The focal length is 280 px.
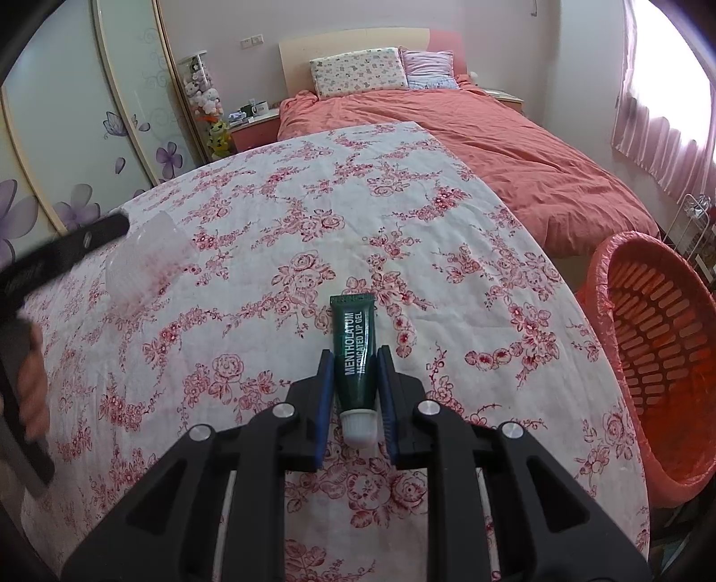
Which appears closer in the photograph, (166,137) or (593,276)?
(593,276)

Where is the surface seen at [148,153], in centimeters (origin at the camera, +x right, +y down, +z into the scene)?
(-130.6, -87.3, 119.4)

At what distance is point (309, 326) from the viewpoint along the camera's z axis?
14.7 cm

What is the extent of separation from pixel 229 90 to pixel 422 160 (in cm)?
230.0

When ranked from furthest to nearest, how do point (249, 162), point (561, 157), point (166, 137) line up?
1. point (166, 137)
2. point (561, 157)
3. point (249, 162)

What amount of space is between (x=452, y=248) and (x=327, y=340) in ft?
0.328

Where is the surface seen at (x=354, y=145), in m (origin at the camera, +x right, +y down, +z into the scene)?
(-0.002, -0.179, 0.301)

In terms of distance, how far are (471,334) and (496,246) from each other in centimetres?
7.5

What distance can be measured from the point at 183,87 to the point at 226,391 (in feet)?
8.071

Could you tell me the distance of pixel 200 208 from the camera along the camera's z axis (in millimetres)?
256

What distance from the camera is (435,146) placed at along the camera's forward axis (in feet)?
0.923

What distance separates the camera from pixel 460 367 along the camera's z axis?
0.401 feet

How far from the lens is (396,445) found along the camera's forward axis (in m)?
0.068

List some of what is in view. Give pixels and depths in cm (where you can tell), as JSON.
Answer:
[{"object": "dark green lip gel tube", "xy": [356, 331], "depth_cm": 12.1}, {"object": "orange slotted basket", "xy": [662, 314]}, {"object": "bed", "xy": [492, 143], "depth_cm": 88.6}]

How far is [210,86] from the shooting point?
144.3 cm

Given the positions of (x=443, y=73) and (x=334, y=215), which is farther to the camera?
(x=443, y=73)

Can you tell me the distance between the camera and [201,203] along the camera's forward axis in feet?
0.868

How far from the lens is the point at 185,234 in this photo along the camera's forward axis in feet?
0.744
